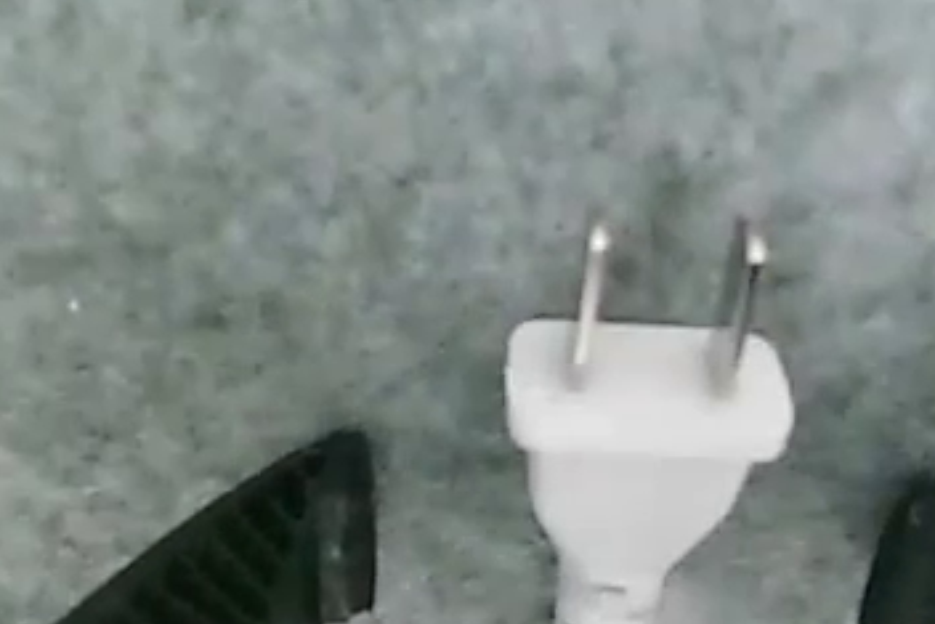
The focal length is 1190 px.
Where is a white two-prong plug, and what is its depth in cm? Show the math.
Position in the image: (646, 410)
Edges: (530, 468), (789, 420)
Size in pixels = √((789 − 530)² + (468 − 420)²) = 263 px
True size ≈ 2.3 cm
Depth = focal length × true size / size in pixels = 1190 × 2.3 / 263 = 10.4 cm
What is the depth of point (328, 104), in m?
0.104
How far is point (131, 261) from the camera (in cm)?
11.1
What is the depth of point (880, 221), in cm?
10.7
